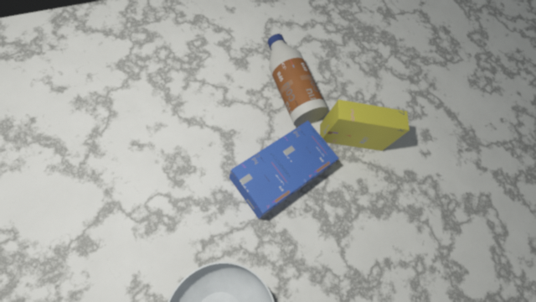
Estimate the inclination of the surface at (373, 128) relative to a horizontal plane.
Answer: 89°.
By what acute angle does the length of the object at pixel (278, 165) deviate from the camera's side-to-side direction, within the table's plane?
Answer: 37°.
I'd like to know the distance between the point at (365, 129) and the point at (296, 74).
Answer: 0.143 meters.
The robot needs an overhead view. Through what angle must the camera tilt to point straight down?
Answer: 25°.
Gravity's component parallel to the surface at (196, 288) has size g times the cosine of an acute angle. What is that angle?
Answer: 50°.
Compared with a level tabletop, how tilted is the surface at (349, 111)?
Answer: 0°.
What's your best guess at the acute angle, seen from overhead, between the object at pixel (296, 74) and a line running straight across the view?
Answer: 69°.
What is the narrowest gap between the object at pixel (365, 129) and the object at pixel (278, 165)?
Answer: 0.016 meters.
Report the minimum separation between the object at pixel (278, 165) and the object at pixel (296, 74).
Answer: 0.008 meters.
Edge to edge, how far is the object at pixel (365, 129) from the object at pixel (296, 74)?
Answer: 0.005 meters.
